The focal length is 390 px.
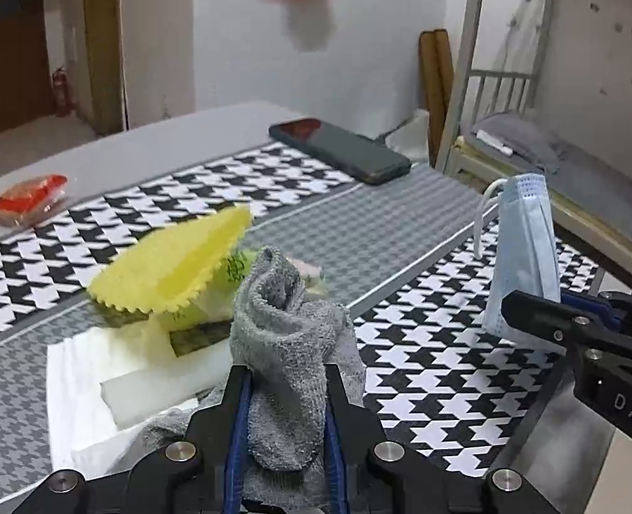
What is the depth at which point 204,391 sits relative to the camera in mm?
179

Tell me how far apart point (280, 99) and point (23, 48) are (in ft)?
9.108

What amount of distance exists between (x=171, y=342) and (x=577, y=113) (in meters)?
2.194

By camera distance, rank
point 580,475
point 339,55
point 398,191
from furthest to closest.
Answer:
point 339,55 > point 398,191 > point 580,475

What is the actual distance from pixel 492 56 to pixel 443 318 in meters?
2.197

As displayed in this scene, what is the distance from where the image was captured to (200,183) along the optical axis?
1.149ft

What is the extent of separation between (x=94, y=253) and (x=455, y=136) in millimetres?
1330

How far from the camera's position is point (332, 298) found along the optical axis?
9.73 inches

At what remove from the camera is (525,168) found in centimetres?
121.5

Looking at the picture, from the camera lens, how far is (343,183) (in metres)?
0.374

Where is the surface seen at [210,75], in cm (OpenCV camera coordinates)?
(-35.8, -64.1, 123.5)

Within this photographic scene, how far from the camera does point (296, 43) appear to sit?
139.6cm

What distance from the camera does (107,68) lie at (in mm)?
2139

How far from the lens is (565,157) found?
1424 mm

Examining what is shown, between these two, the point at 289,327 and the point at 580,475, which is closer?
the point at 289,327

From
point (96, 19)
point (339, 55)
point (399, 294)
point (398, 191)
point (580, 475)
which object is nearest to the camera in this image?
point (580, 475)

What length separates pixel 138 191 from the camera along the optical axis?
13.11 inches

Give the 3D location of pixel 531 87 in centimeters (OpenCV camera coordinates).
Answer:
(116.3, -90.4, 172.0)

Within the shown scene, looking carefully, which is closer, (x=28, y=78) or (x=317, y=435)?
(x=317, y=435)

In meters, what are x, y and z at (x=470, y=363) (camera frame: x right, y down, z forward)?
(0.093, 0.062, 0.214)

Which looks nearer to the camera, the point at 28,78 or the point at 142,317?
the point at 142,317

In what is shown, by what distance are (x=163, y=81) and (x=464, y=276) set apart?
1507 millimetres

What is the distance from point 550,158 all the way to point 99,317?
1.572 m
